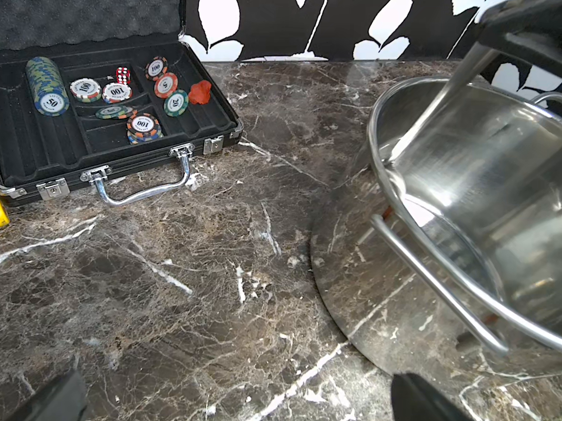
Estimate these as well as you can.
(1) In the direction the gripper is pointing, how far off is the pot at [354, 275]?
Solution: Roughly 159 mm
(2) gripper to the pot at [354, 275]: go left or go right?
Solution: Right
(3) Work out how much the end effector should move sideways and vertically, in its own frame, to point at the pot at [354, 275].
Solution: 103 mm right / 86 mm down
